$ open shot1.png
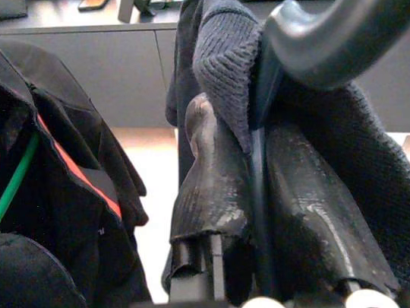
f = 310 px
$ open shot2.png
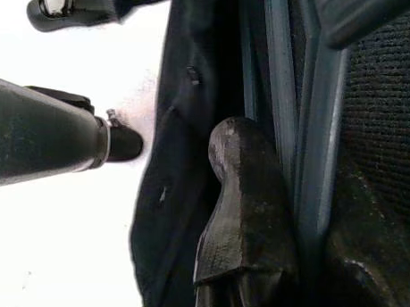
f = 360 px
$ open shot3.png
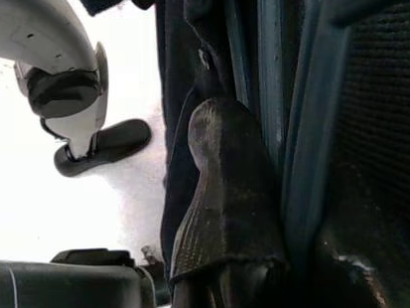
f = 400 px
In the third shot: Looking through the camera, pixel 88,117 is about nineteen inches away.
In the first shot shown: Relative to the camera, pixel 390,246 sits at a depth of three inches.
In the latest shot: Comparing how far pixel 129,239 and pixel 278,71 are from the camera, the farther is pixel 129,239.
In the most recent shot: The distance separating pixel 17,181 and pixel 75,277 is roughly twenty inches.
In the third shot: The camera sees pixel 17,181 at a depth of twenty-eight inches.
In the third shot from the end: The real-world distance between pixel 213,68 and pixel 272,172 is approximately one inch.
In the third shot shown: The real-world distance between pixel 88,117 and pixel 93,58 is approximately four inches.
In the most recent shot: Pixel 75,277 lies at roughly eleven inches from the camera.
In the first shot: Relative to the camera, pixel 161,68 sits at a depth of thirty-three inches.
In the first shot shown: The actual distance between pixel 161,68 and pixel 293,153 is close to thirty-two inches.
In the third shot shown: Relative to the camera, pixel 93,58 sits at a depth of sixteen inches.
